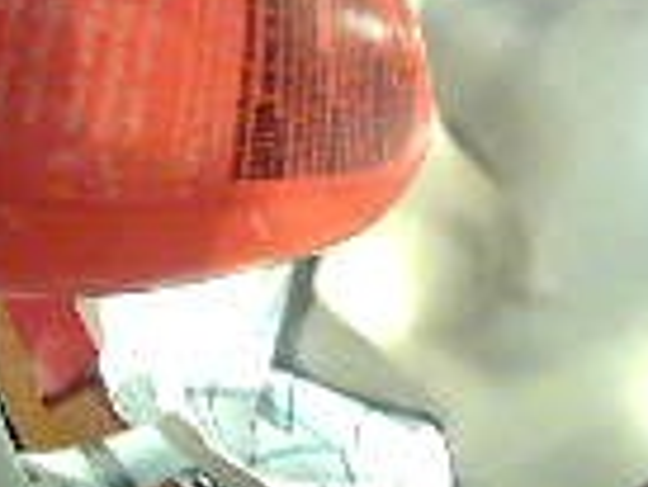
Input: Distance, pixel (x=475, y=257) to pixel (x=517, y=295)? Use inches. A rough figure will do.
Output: 1
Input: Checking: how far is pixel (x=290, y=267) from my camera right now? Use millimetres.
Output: 240
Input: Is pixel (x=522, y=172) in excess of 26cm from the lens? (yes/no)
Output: No.
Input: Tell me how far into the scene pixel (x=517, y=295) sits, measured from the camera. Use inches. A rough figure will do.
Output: 7
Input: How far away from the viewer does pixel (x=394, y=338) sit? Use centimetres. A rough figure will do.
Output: 23
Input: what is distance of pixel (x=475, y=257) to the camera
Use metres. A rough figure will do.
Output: 0.19
